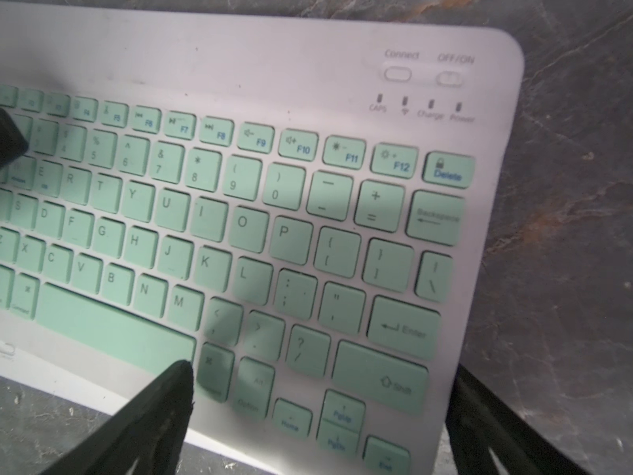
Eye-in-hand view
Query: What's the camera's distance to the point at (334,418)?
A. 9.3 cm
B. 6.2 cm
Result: A
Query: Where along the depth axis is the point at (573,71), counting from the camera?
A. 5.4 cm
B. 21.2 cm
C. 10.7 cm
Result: C
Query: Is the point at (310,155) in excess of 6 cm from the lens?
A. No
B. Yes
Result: B
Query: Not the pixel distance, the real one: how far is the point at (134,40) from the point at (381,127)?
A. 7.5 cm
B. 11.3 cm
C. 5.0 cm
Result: B
